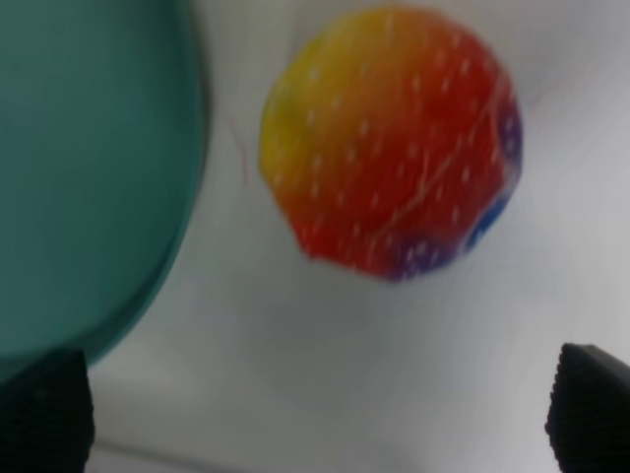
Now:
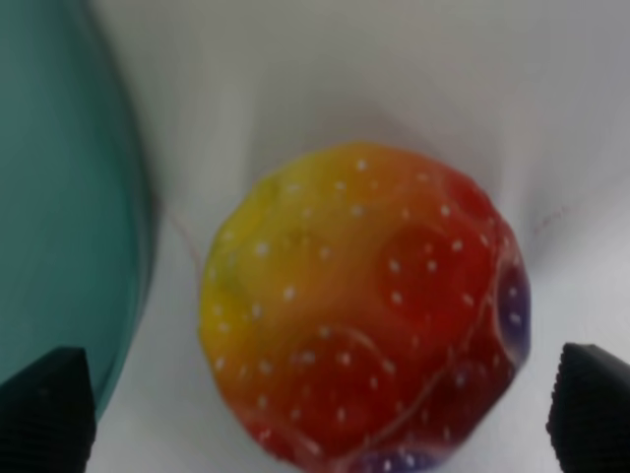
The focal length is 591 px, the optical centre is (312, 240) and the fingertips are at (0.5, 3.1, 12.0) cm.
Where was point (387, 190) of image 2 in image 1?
[410, 31]
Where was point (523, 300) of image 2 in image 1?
[517, 130]
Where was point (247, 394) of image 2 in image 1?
[301, 191]
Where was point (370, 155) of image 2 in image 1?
[396, 13]
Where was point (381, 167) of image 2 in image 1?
[405, 19]
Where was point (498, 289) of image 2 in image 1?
[496, 111]
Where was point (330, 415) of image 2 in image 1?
[367, 198]
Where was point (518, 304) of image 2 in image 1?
[513, 133]
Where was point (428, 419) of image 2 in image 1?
[442, 198]
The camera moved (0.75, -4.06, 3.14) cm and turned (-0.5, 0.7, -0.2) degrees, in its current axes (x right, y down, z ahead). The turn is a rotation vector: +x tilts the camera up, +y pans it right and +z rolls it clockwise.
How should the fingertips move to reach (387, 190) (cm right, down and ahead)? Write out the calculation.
In image 1: (410, 31)
Lens distortion: small
With the camera's turn undone = (410, 31) rotated by (0.5, -0.7, 0.2) degrees = (404, 26)
Shift in y = 26 − 190 = -164 px
Pixels from centre = 26 − 240 = -214 px
Depth = (focal length × move down − pixels from centre × move ahead) ÷ shift = (591 × (-4.06) − (-214) × 3.14) ÷ (-164) = (-2399.46 − (-671.96)) ÷ (-164) = -1727.5 ÷ (-164) = 10.5 cm
Right of the camera = (x − centre x) × depth ÷ focal length = (387 − 312) × 10.5 ÷ 591 = 1.3 cm
Down from the camera = (y − centre y) × depth ÷ focal length = (190 − 240) × 10.5 ÷ 591 = -0.9 cm
From the fingertips = (right, down, depth) − fingertips = (1.3, -0.9, 10.5) − (0.5, 3.1, 12.0) = (0.8, -4.0, -1.5) cm
Between the fingers? no
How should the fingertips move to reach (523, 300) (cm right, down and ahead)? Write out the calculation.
In image 1: (517, 130)
Lens distortion: small
With the camera's turn undone = (517, 130) rotated by (0.5, -0.7, 0.2) degrees = (510, 126)
Shift in y = 126 − 300 = -174 px
Pixels from centre = 126 − 240 = -114 px
Depth = (focal length × move down − pixels from centre × move ahead) ÷ shift = (591 × (-4.06) − (-114) × 3.14) ÷ (-174) = (-2399.46 − (-357.96)) ÷ (-174) = -2041.5 ÷ (-174) = 11.7 cm
Right of the camera = (x − centre x) × depth ÷ focal length = (523 − 312) × 11.7 ÷ 591 = 4.2 cm
Down from the camera = (y − centre y) × depth ÷ focal length = (300 − 240) × 11.7 ÷ 591 = 1.2 cm
From the fingertips = (right, down, depth) − fingertips = (4.2, 1.2, 11.7) − (0.5, 3.1, 12.0) = (3.7, -1.9, -0.3) cm
Between the fingers? no
